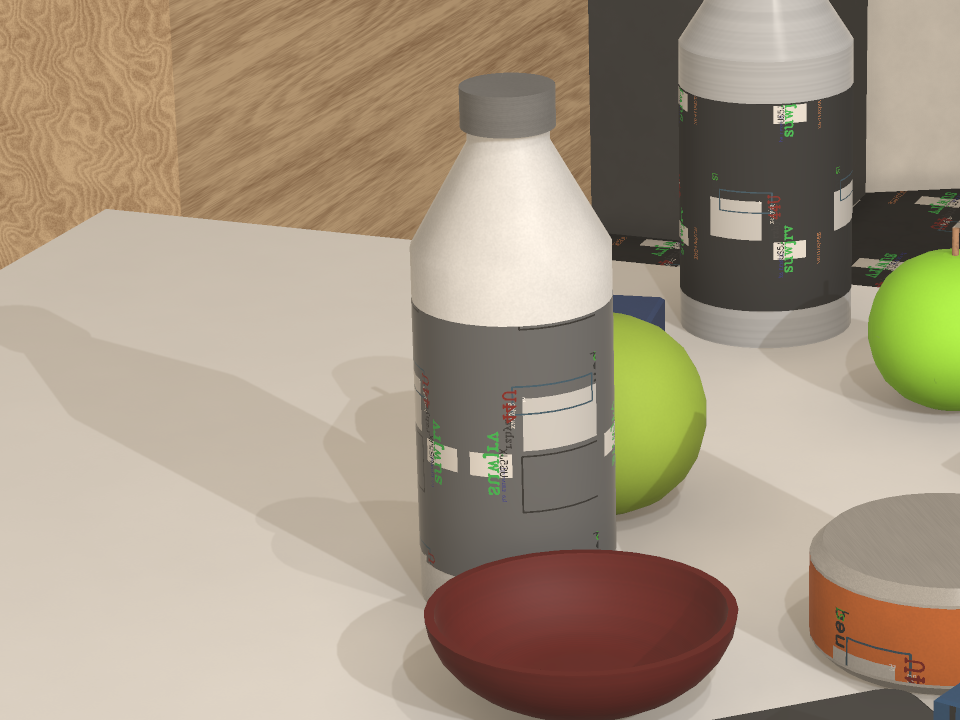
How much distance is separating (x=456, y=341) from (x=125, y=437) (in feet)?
0.772

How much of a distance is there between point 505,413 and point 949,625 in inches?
5.99

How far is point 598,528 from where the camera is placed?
108.7cm

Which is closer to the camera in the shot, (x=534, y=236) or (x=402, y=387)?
(x=534, y=236)

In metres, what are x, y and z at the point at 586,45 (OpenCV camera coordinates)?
(0.091, -0.269, 2.922)

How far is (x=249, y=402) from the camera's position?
50.68 inches

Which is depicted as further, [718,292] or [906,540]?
[718,292]

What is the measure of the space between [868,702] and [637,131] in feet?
11.141

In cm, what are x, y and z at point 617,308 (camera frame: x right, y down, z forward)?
(5.3, -2.0, 130.7)

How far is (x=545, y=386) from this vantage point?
1059 mm

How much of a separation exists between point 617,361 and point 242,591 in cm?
14.6

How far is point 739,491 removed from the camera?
1.189m

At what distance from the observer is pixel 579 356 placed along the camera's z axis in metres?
1.062

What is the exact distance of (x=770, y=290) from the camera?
4.336 feet

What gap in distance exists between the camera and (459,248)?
1.051 metres

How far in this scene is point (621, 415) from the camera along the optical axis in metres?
1.133

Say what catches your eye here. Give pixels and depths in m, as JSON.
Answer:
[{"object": "bowl", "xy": [581, 631], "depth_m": 1.064}]

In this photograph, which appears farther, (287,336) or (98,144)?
(98,144)
